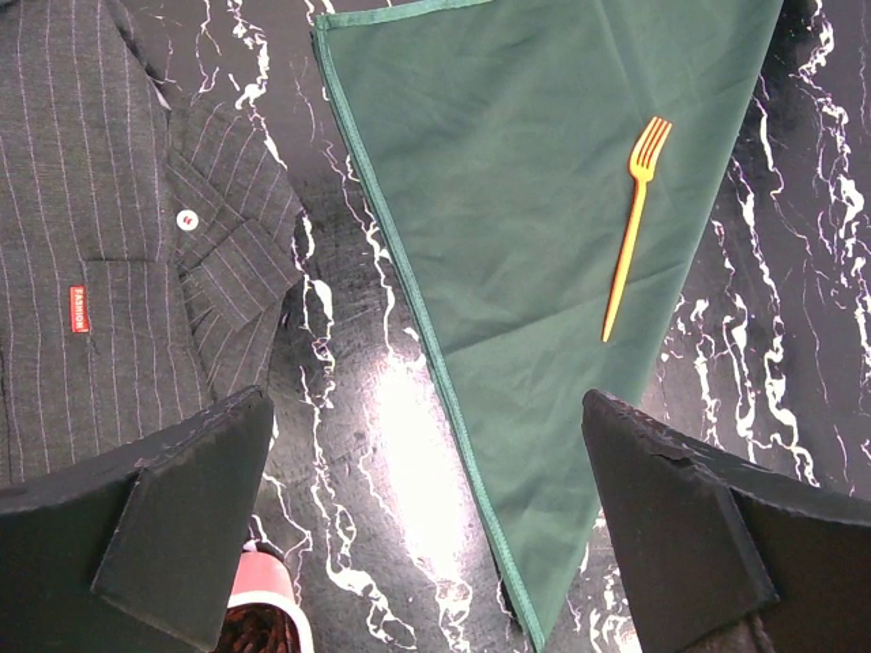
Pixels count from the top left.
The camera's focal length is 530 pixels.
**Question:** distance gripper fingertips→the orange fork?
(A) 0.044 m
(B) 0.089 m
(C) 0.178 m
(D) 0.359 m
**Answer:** D

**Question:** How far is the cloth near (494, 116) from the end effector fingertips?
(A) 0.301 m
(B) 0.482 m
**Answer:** A

